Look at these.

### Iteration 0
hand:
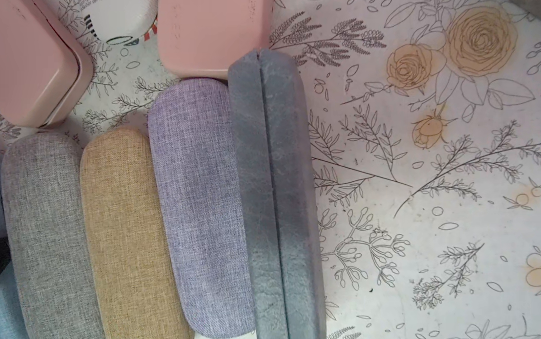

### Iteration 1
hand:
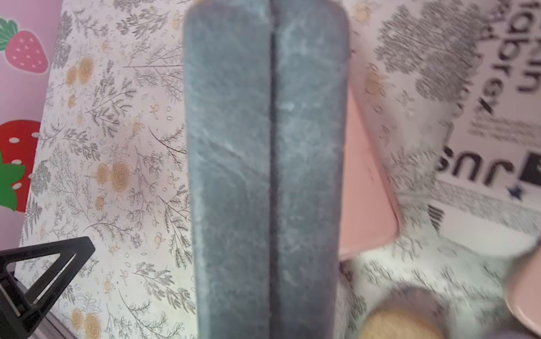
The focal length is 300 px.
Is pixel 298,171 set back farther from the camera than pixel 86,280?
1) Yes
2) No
2
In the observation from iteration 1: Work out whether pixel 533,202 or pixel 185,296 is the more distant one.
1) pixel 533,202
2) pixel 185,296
2
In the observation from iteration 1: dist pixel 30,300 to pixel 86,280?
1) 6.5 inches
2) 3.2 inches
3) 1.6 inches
1
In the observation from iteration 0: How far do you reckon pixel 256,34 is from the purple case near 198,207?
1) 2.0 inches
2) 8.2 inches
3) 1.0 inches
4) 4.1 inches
4
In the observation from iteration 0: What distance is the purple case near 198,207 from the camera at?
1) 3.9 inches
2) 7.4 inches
2
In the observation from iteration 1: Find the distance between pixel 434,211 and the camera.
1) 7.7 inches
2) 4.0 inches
1
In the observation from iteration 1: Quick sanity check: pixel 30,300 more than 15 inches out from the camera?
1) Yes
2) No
2
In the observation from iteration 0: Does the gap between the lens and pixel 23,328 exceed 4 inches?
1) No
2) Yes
2
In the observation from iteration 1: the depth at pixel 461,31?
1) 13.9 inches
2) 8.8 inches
2
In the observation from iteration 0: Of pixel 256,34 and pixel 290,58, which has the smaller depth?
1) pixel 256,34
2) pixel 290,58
2
